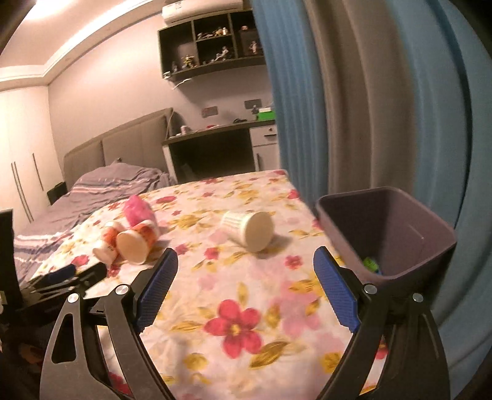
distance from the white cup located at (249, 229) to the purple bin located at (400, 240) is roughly 36.4 centimeters
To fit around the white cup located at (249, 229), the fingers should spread 6.1 centimeters.
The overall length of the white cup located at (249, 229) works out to 9.1 centimeters.
